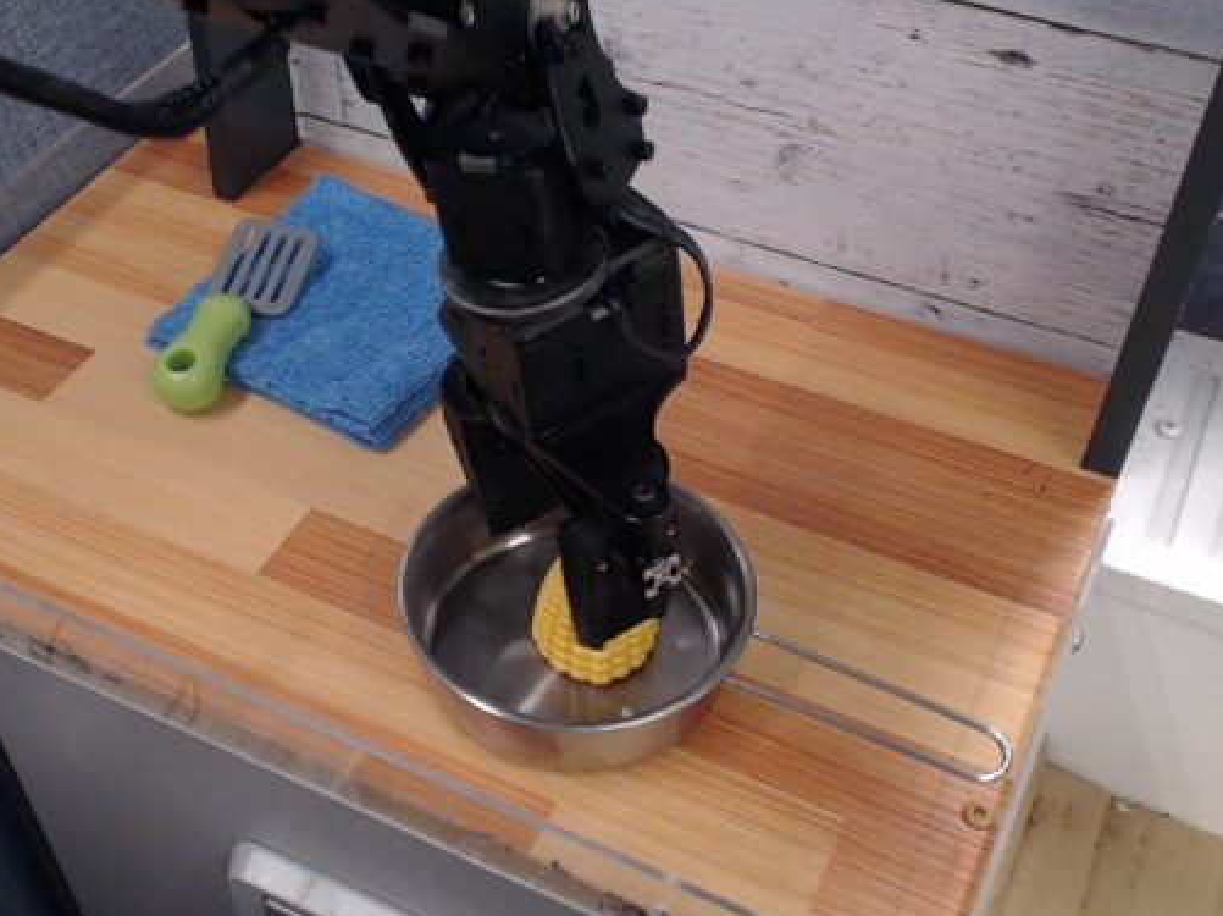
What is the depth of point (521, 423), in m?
0.364
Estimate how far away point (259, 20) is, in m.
0.270
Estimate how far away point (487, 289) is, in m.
0.335
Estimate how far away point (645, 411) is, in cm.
36.6
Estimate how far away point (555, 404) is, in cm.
35.7
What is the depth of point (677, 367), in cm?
37.3
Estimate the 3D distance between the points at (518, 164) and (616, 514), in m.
0.091
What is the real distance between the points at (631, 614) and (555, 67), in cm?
15.7
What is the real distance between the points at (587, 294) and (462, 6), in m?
0.088
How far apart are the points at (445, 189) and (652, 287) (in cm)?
5.8
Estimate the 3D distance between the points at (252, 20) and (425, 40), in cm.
3.4
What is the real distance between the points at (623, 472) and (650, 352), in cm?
3.3
